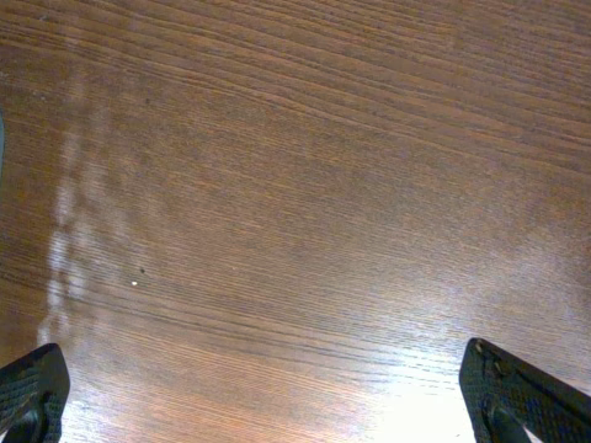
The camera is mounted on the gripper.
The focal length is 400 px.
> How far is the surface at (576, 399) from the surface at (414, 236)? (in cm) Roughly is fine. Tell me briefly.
The distance of the surface at (576, 399) from the surface at (414, 236) is about 19cm.
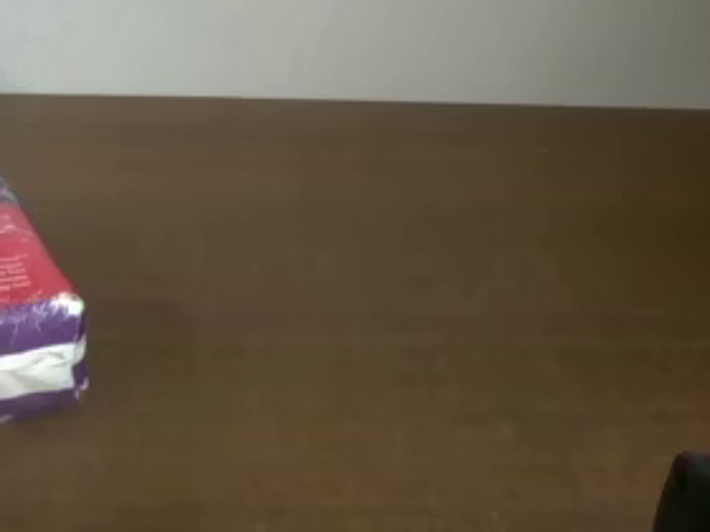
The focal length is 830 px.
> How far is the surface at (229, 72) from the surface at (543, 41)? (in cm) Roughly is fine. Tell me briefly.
The distance of the surface at (229, 72) from the surface at (543, 41) is about 23cm.
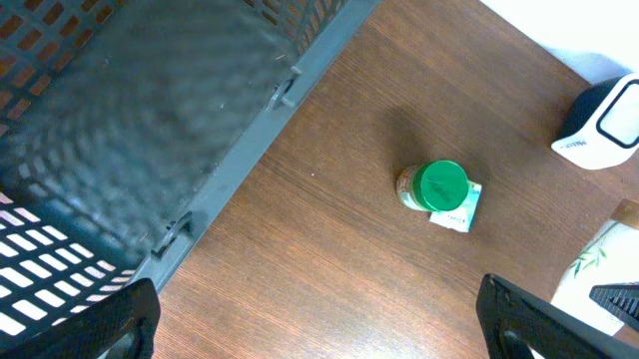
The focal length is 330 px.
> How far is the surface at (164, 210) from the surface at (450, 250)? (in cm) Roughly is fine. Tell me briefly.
The distance of the surface at (164, 210) from the surface at (450, 250) is about 42cm.
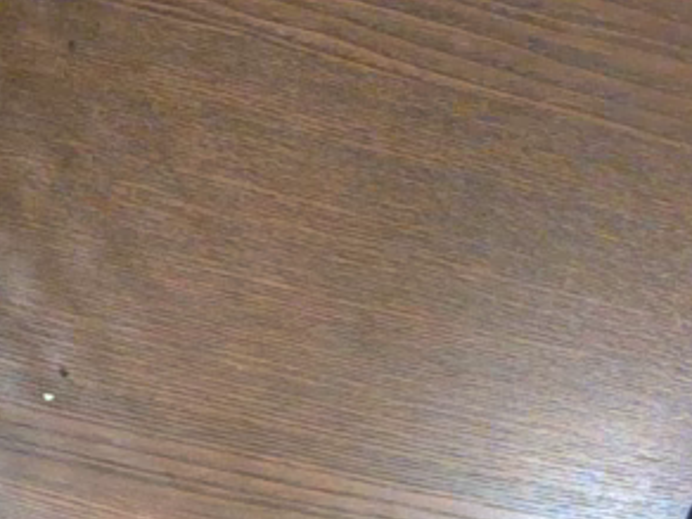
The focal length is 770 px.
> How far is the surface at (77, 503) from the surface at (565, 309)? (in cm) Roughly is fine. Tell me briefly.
The distance of the surface at (77, 503) from the surface at (565, 309) is about 19cm.
